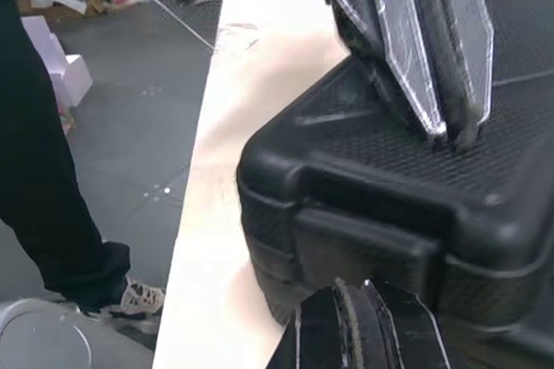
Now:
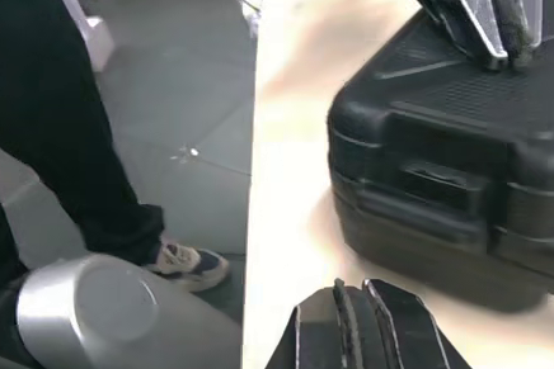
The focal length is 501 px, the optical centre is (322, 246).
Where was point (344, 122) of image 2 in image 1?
[254, 175]
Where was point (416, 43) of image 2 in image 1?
[345, 85]
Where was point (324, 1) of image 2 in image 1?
[281, 42]
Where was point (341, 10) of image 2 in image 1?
[297, 51]
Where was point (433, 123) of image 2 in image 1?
[357, 181]
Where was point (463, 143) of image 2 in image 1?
[392, 207]
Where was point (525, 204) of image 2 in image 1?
[468, 284]
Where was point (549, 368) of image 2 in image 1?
out of view
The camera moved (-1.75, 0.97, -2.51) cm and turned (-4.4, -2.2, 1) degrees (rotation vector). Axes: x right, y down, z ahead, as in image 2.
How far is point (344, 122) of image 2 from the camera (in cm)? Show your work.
Same point in image 1: (254, 175)
Lens distortion: small
Without the rotation = (254, 175) rotated by (4.4, 2.2, -1) degrees = (271, 137)
Parallax in x = 271 - 344 = -73 px
Pixels from centre = 271 - 322 = -51 px
Depth = (focal length · move right - pixels from centre · move ahead) / parallax = (501 · (-1.75) - (-51) · (-2.51)) / (-73) = (-876.75 - 128.01) / (-73) = -1004.76 / (-73) = 13.8 cm
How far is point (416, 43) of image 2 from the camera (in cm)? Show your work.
Same point in image 1: (345, 85)
Lens distortion: small
Without the rotation = (345, 85) rotated by (4.4, 2.2, -1) degrees = (362, 40)
Parallax in x = 362 - 416 = -54 px
Pixels from centre = 362 - 322 = 40 px
Depth = (focal length · move right - pixels from centre · move ahead) / parallax = (501 · (-1.75) - 40 · (-2.51)) / (-54) = (-876.75 - (-100.4)) / (-54) = -776.35 / (-54) = 14.4 cm
